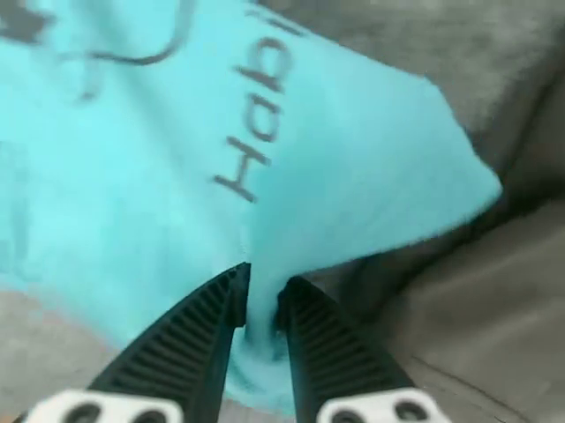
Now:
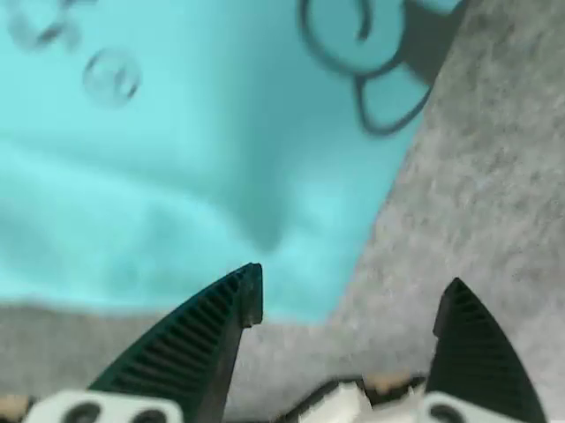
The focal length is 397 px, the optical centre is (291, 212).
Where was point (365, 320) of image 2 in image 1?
[21, 346]
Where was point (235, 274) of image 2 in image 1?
on the gripper
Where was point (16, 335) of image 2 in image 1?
out of view
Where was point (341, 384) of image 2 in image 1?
out of view
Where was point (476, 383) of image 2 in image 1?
on the gripper
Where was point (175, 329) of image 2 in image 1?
on the gripper
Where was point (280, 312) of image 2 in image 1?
out of view
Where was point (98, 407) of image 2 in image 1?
on the gripper
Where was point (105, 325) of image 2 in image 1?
out of view
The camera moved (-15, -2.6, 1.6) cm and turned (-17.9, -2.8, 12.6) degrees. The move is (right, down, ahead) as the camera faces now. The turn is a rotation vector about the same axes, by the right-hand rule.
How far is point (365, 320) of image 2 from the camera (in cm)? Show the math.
Match in image 1: (21, 346)
Lens distortion: small
With the camera's turn undone = (21, 346) rotated by (17.9, 2.8, -12.6) degrees = (85, 264)
Parallax in x = 85 - 365 = -280 px
Pixels from centre = 85 - 291 = -206 px
Depth = (focal length * move right - pixels from centre * move ahead) / parallax = (397 * (-15) - (-206) * 1.6) / (-280) = (-5955 - (-329.6)) / (-280) = -5625.4 / (-280) = 20.1 cm
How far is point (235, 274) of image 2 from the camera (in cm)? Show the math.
Match in image 1: it moves with the camera, so can't triangulate
Estimated depth: about 12.7 cm
